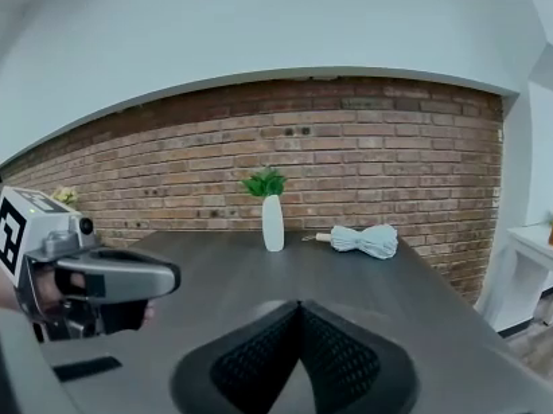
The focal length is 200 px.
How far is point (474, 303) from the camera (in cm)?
102.4
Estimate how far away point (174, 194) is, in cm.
93.9
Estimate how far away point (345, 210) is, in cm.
92.2
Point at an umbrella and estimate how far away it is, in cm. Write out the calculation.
Pixel: (366, 242)
Endpoints: (330, 241), (396, 241)
Span in the image = 396 − 330 = 66 px
Real span ≈ 21.9 cm
Depth = focal length × real span / span in the image = 200 × 21.9 / 66 = 66.4 cm
